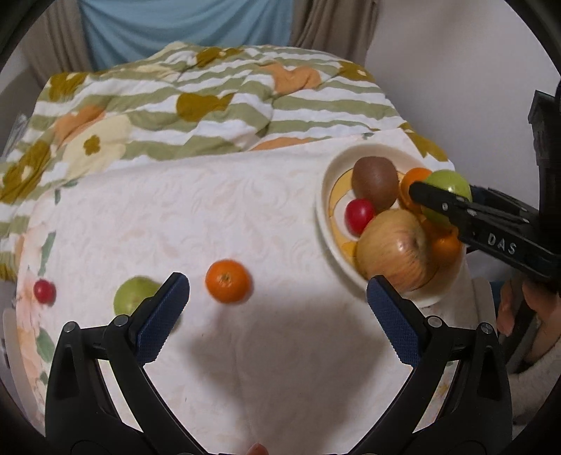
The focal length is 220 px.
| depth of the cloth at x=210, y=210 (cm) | 21.5 |
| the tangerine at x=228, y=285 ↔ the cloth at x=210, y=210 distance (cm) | 9.0 |
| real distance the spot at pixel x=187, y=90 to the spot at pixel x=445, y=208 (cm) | 81.4 |
